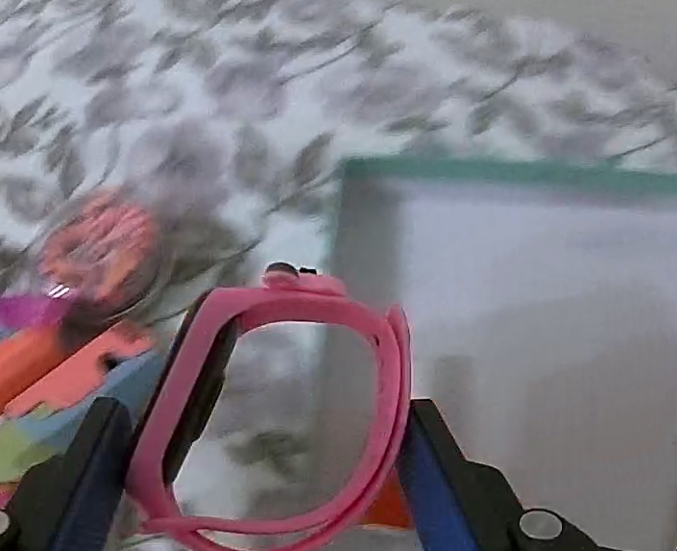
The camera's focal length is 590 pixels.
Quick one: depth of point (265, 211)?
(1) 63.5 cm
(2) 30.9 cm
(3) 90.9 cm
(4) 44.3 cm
2

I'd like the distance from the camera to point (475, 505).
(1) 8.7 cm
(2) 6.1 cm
1

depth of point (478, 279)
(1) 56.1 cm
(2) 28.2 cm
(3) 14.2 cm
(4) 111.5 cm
2

